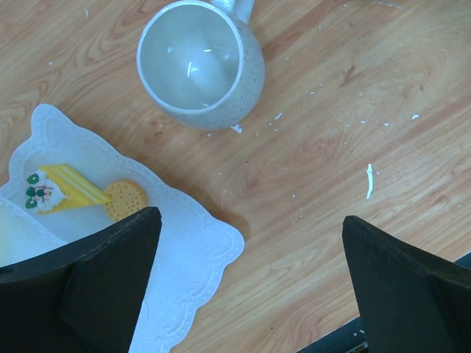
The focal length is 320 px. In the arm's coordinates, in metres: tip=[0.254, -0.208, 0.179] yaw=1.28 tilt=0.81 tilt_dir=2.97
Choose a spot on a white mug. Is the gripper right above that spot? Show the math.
White mug: at (199, 58)
Spot straight below the gripper: (274, 187)
Gap right in the picture: about -0.069 m
Gap up in the picture: about 0.120 m
Picture right, in the arm's axes = (cos(yaw), sin(yaw)) = (cos(1.28), sin(1.28)) = (0.287, 0.958)
Picture up, in the arm's axes = (-sin(yaw), cos(yaw)) = (-0.958, 0.287)
Move = gap right * picture right + gap up * picture up = -0.069 * (0.287, 0.958) + 0.120 * (-0.958, 0.287) = (-0.135, -0.032) m
Target = tip + move = (0.254, -0.208) + (-0.135, -0.032) = (0.119, -0.240) m
Distance to move = sqrt((-0.135)^2 + (-0.032)^2) = 0.139 m
Lined up (within 0.02 m)? 0.139 >= 0.02, so no
